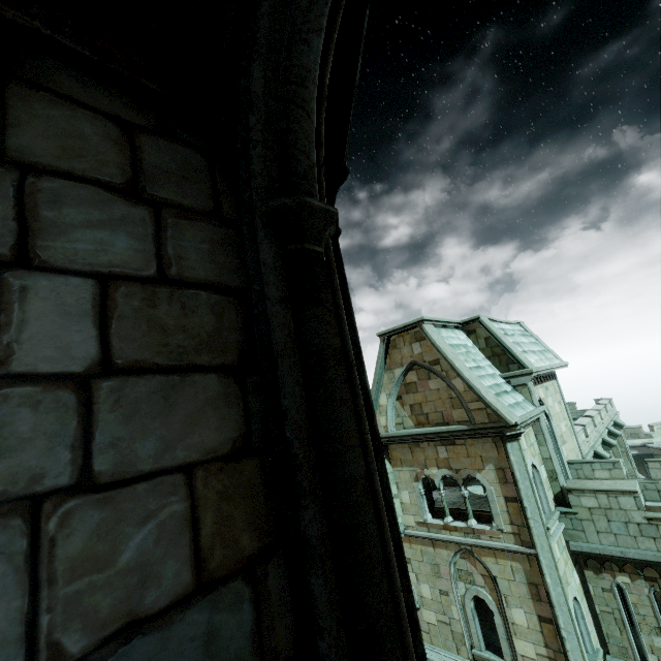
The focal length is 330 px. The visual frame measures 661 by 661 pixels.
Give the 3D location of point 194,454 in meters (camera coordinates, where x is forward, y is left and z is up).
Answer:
(1.02, 0.42, -0.39)

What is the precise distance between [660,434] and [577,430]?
34498mm

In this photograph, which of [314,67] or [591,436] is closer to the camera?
[314,67]

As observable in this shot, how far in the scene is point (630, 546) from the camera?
11039 millimetres

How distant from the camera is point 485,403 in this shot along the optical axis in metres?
11.6

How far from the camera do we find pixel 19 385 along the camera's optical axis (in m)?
0.80

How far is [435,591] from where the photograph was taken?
13.5 meters

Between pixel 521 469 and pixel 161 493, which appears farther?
pixel 521 469

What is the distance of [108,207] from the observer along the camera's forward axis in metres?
1.07

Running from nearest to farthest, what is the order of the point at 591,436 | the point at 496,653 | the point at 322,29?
the point at 322,29, the point at 496,653, the point at 591,436

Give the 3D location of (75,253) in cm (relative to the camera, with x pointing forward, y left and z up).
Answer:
(96, 74, 22)

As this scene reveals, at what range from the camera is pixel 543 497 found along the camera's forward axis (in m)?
12.3

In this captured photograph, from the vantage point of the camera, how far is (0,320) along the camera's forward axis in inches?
32.1

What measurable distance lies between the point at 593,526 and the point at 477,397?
613cm

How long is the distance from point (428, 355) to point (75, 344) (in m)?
13.6

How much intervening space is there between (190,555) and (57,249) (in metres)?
0.95

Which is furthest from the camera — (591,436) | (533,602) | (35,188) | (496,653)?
(591,436)

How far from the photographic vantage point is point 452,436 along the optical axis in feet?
42.4

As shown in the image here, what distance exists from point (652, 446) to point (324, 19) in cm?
5140

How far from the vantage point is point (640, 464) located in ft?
124

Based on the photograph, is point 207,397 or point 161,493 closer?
point 161,493

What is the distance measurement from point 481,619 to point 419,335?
13.4 meters

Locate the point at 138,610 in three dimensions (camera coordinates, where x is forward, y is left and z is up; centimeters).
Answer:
(83, 48, -71)
